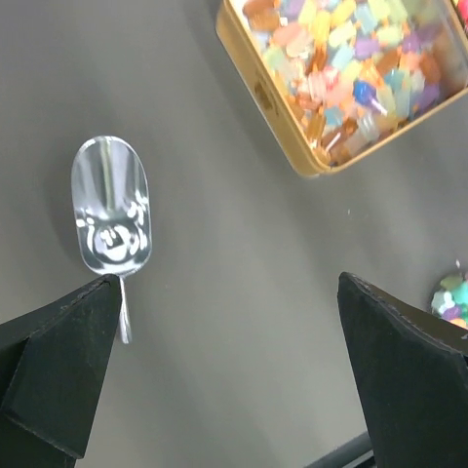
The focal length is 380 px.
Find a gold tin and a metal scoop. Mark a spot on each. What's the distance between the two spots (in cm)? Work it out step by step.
Gold tin: at (455, 56), depth ≈ 35.9 cm
Metal scoop: at (108, 177), depth ≈ 29.2 cm
Offset in the image plane ≈ 33.4 cm
Depth offset = 35.9 - 29.2 = 6.7 cm
Straight-line distance = √(offset in the image plane² + depth offset²) = √(33.4² + 6.7²) = 34.1 cm
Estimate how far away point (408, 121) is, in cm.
38.0
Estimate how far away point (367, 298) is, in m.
0.117
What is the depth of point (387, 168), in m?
0.395
